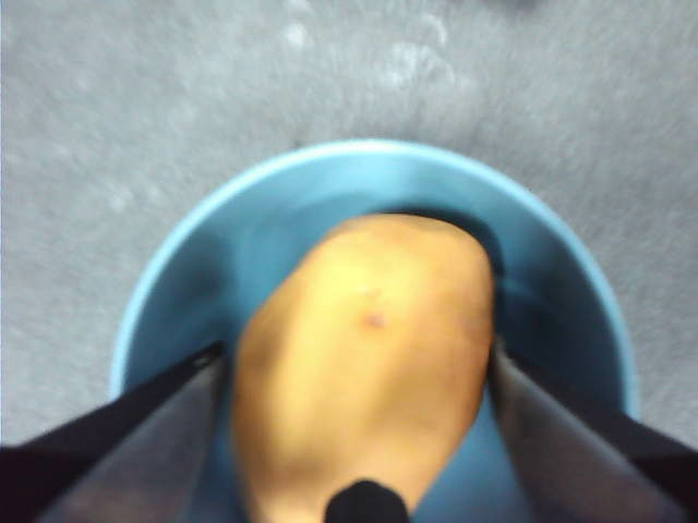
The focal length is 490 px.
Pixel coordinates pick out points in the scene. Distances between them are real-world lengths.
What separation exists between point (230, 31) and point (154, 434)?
0.503ft

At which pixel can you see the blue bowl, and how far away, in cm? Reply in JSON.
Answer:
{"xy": [328, 185], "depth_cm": 13.7}

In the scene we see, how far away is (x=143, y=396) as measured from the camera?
9.8cm

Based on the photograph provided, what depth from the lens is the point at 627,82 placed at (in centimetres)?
17.9

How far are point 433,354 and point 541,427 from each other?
26 millimetres

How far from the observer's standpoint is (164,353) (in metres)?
0.127

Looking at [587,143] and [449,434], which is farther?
[587,143]

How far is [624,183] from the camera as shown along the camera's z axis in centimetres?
17.5

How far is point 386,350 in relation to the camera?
102mm

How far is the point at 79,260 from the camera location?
0.179 m

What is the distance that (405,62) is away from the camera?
7.22 inches

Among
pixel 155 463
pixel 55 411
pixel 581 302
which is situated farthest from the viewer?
pixel 55 411

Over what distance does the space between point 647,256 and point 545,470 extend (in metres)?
0.104

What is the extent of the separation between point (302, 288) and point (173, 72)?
12.1 centimetres

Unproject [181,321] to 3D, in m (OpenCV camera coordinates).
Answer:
(-0.047, 0.017, 0.131)

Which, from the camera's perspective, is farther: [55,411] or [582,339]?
[55,411]

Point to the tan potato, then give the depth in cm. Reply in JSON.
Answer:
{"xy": [371, 328], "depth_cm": 10.4}

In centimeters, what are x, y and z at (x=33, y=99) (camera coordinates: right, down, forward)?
(-12.3, -6.1, 18.7)

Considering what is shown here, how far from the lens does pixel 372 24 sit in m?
0.186
